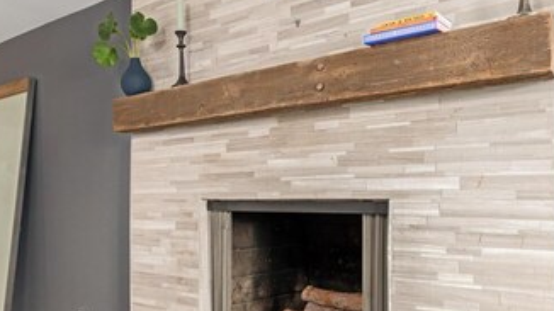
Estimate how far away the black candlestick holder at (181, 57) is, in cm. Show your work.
Endpoints: (182, 29), (181, 86)
Real span ≈ 24.0 cm
Span in pixels = sqrt((182 - 181)^2 + (86 - 29)^2) = 57 px
Focal length ≈ 550 px
Depth = focal length * real span / span in pixels = 550 * 24.0 / 57 = 231.6 cm
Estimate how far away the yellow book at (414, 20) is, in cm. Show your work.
Endpoints: (370, 28), (450, 24)
Real span ≈ 23.2 cm
Span in pixels = sqrt((450 - 370)^2 + (28 - 24)^2) = 80 px
Depth = focal length * real span / span in pixels = 550 * 23.2 / 80 = 159.5 cm
